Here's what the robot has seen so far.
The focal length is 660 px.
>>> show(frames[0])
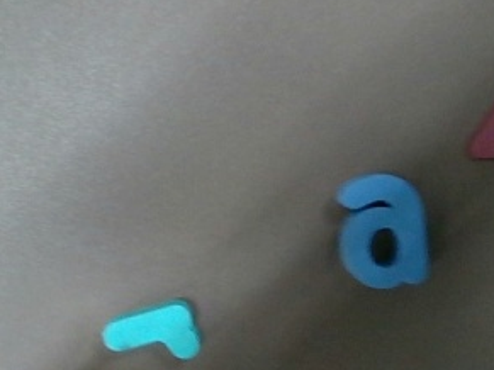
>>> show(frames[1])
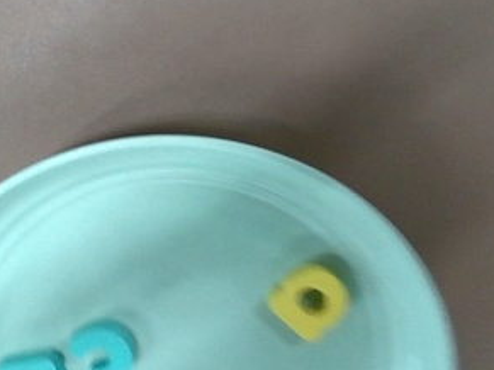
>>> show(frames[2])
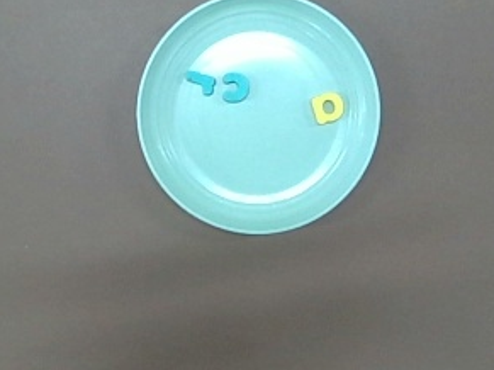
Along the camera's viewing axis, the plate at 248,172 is 0.559 meters out.
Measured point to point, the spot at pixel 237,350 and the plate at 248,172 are 0.161 meters apart.
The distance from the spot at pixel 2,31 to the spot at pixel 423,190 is 0.382 meters.
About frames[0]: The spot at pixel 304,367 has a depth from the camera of 0.198 meters.
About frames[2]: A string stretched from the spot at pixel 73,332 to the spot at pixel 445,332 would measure 0.331 meters.
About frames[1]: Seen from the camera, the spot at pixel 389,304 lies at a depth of 0.234 meters.
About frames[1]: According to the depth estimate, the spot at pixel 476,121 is 0.235 meters from the camera.
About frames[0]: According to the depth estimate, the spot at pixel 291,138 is 0.194 meters from the camera.
